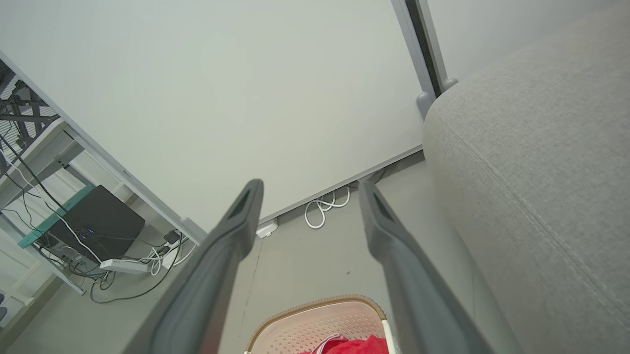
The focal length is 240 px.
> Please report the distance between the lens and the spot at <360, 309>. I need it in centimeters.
approx. 43.3 centimeters
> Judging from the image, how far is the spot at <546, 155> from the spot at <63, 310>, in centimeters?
approx. 250.0 centimeters
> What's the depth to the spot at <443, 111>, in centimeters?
approx. 39.6 centimeters
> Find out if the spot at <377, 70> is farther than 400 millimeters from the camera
yes
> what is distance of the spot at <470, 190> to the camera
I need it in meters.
approx. 0.297 meters
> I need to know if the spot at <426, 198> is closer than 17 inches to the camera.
no
